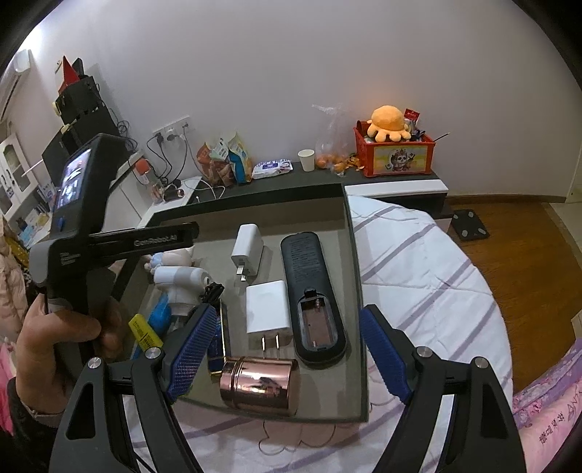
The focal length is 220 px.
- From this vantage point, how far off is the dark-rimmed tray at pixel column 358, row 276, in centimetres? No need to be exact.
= 16
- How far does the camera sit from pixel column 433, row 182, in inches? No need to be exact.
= 31
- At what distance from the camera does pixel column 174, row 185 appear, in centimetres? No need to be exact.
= 110
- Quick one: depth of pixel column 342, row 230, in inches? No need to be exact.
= 11
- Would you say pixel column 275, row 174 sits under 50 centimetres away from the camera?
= no
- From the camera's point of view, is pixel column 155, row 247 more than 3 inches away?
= yes
